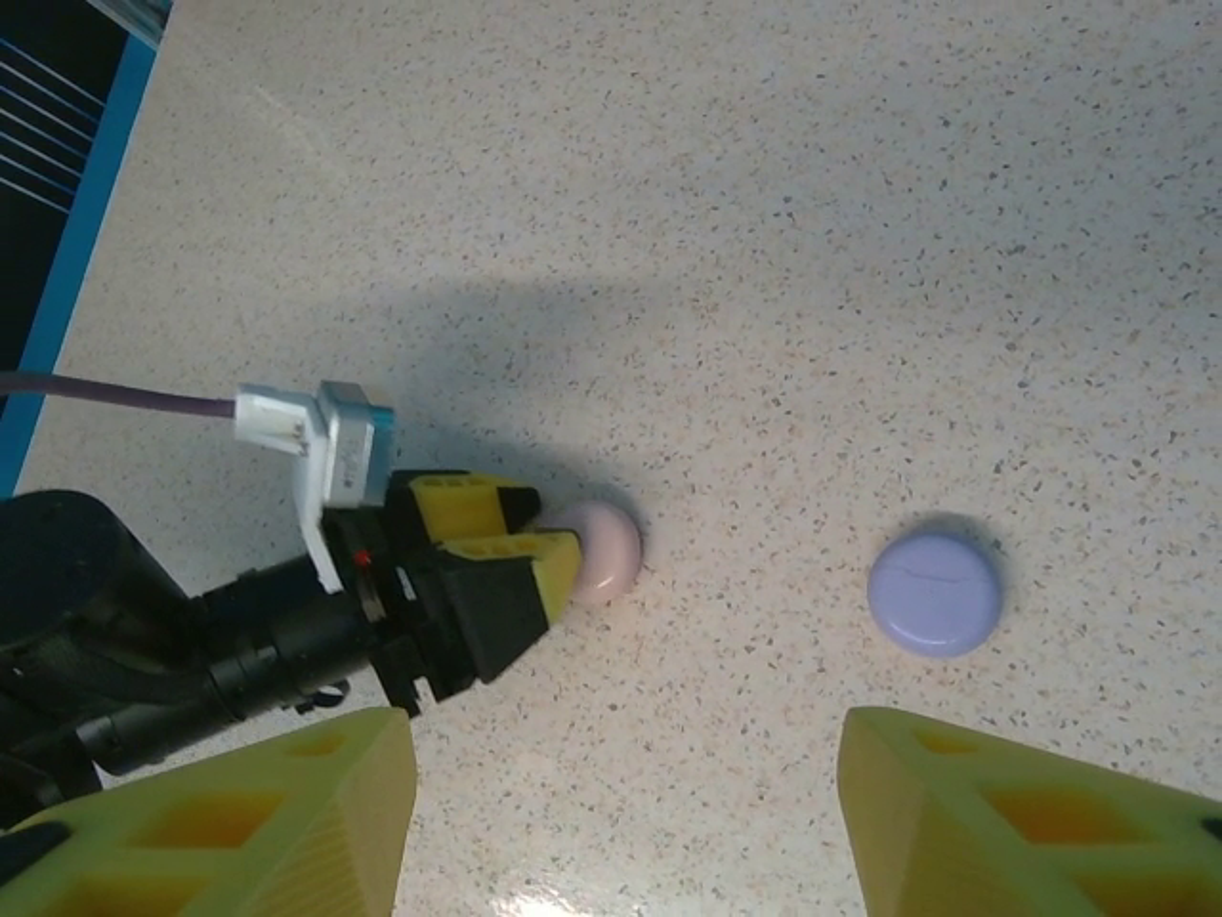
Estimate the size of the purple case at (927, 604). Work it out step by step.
Physical size ≈ 5.0 cm
Endpoints: (900, 643), (975, 537)
Size in the image = sqrt((975 - 900)^2 + (643 - 537)^2) = 130 px
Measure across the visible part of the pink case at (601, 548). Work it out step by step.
Physical size ≈ 4.8 cm
Endpoints: (584, 500), (619, 597)
Size in the image = sqrt((619 - 584)^2 + (597 - 500)^2) = 103 px
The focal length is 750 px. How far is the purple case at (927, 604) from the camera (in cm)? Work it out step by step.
Distance from the camera = focal length * physical size / size in the image = 750 * 5.0 / 130 = 28.8 cm
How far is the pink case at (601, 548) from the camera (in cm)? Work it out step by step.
Distance from the camera = focal length * physical size / size in the image = 750 * 4.8 / 103 = 35.0 cm
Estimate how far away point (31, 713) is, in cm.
24.2
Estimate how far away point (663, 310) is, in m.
0.39
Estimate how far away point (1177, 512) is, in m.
0.28
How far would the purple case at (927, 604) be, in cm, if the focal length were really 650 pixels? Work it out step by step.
Distance from the camera = focal length * physical size / size in the image = 650 * 5.0 / 130 = 25.0 cm
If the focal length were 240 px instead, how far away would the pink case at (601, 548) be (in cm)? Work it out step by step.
Distance from the camera = focal length * physical size / size in the image = 240 * 4.8 / 103 = 11.2 cm
